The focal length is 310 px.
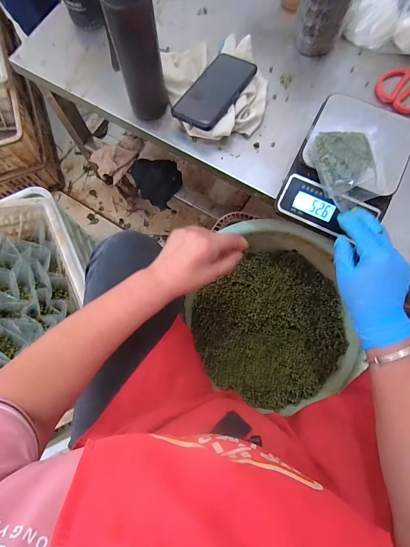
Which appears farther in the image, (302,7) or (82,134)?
(82,134)

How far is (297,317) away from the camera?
62.2 centimetres

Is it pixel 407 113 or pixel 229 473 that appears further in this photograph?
pixel 407 113

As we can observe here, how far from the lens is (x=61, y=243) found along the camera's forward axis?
0.64 m

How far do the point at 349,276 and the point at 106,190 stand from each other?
85.2 centimetres

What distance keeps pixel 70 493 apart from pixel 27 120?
968mm

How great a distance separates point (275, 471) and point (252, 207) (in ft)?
2.64

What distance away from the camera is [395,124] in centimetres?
45.8

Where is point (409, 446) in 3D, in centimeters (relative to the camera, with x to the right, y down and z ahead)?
(20.8, 17.5, 31.0)

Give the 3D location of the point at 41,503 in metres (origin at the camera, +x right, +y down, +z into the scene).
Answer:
(-0.103, 0.144, 0.192)

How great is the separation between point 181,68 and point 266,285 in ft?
1.40

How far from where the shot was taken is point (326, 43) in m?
0.54

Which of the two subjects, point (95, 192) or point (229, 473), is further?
point (95, 192)

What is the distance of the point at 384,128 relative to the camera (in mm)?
454

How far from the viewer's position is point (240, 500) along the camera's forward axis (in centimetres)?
20.7

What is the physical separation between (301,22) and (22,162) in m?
0.76

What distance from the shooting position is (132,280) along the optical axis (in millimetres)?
374

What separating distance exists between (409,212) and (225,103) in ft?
1.14

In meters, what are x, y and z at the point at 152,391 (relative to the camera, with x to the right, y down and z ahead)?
(-0.072, 0.160, 0.416)

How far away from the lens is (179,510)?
19.4 cm

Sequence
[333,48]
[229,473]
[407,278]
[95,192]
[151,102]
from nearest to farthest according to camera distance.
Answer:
[229,473]
[407,278]
[151,102]
[333,48]
[95,192]

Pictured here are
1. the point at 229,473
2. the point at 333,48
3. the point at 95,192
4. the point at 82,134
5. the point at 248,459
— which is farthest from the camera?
the point at 95,192

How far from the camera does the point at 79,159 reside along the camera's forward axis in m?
1.01
